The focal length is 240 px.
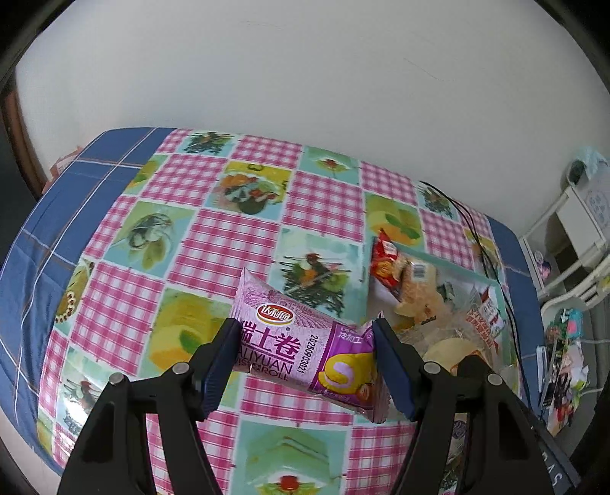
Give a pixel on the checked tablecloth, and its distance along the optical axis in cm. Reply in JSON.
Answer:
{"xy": [244, 236], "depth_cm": 30.8}

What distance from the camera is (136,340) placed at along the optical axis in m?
0.207

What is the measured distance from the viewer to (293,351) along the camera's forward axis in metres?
0.102

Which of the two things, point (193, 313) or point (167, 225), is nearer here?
point (193, 313)

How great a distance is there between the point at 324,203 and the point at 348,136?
18.7cm

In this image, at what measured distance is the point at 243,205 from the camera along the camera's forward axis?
1.088 feet

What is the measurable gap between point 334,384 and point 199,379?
0.201 ft

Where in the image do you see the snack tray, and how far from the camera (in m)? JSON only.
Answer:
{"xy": [492, 284], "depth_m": 0.333}

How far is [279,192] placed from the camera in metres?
0.356

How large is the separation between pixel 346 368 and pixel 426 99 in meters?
0.493

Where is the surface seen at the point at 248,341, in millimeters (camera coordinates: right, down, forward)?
(-26, 38, 104)

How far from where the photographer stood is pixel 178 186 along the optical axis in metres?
0.329

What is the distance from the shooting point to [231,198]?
1.092 feet

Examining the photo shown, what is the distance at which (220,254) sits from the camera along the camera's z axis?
0.288 m

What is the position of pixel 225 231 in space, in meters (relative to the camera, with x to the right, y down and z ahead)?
(-0.107, -0.041, 0.305)

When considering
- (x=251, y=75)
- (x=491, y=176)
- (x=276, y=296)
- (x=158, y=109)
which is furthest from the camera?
(x=491, y=176)

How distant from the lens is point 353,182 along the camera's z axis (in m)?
0.403

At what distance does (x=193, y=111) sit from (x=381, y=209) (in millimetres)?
451

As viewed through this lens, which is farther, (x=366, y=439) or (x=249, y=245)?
(x=249, y=245)
